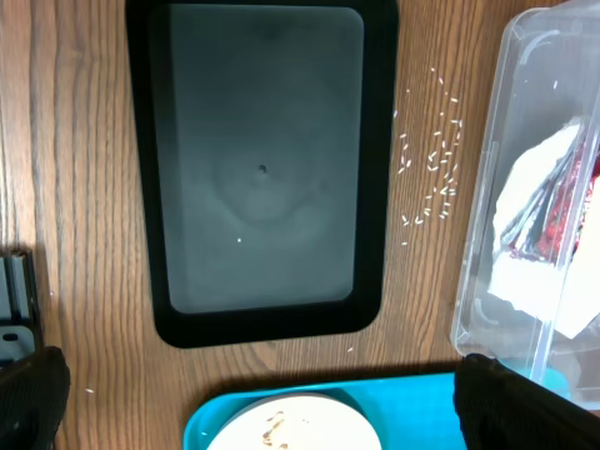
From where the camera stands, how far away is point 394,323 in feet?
1.33

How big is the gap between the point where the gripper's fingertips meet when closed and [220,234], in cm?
25.2

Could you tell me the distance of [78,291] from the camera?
0.32m

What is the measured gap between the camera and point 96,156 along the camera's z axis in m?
0.30

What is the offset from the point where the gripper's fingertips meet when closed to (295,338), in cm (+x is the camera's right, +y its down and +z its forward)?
(0.4, 7.3, 28.9)

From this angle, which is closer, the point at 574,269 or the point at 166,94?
the point at 166,94

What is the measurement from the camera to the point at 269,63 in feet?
1.03

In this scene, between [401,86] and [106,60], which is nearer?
[106,60]

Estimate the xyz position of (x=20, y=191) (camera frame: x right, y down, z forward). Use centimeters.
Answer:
(-21.5, -2.6, 29.2)

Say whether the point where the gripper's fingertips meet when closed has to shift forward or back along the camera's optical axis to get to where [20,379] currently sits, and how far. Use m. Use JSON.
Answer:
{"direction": "back", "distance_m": 0.022}

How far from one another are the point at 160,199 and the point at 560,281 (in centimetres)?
30.6

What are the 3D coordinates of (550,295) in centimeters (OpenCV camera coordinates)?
(18.4, 5.2, 31.5)

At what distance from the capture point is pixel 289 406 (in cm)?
38.8

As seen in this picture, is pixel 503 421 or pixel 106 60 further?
pixel 106 60

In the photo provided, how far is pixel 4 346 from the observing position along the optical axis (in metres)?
0.29

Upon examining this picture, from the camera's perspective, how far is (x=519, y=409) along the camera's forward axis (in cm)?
7.7

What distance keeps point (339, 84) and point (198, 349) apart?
0.853 feet

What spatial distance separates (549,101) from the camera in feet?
1.23

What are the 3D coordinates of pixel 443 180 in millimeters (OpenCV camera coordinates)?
(128, -40, 378)

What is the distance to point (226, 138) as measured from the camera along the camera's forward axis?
1.049 ft

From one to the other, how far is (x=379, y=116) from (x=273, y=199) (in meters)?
0.11

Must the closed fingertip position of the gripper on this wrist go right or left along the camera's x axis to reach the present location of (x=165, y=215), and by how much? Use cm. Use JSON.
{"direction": "left", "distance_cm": 10.0}

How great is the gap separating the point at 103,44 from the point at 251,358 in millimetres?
290

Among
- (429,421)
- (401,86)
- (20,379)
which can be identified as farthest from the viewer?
(429,421)

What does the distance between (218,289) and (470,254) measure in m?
0.24

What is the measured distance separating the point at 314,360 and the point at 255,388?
0.204 feet

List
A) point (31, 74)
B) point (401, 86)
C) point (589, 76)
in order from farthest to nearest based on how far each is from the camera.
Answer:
point (589, 76) > point (401, 86) > point (31, 74)
